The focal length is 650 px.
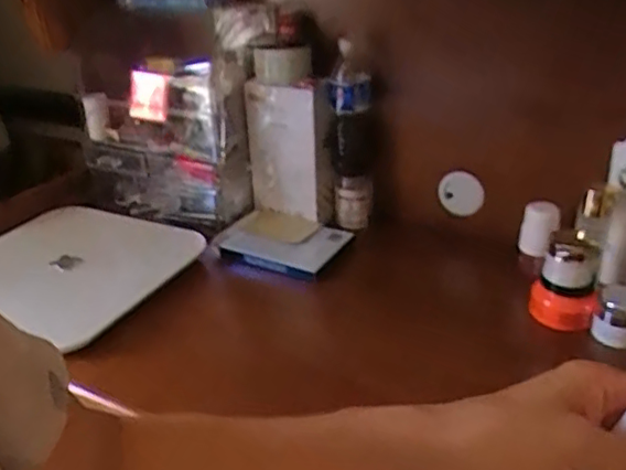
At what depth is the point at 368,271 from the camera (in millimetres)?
1191

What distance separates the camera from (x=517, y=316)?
104.7 centimetres

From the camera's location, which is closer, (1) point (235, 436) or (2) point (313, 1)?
(1) point (235, 436)

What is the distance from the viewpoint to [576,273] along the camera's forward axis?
85.6 centimetres

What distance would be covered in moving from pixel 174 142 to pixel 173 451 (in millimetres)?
824

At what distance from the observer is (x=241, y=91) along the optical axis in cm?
106.8

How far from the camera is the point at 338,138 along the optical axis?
3.581 feet

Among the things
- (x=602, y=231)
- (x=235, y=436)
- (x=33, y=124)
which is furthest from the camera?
(x=33, y=124)

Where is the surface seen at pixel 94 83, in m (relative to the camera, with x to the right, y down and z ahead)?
(-0.439, -0.304, 1.307)

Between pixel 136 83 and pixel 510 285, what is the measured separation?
2.424 feet

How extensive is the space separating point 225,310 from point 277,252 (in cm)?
12.9

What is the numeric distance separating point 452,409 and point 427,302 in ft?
2.83

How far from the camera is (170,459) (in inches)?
14.08

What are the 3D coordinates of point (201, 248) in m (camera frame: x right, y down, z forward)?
(-0.189, 0.023, 1.093)

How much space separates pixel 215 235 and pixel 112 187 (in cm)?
26.5

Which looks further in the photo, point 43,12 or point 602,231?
point 43,12

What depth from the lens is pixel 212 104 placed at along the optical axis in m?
1.03

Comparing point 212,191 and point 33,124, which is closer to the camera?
point 212,191

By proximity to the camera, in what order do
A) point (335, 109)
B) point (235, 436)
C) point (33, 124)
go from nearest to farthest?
1. point (235, 436)
2. point (335, 109)
3. point (33, 124)

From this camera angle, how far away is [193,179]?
1.11 m

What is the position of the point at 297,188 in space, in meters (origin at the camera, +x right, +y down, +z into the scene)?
(-0.028, -0.082, 1.134)

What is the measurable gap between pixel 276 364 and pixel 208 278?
0.606ft

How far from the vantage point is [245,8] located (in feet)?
3.61
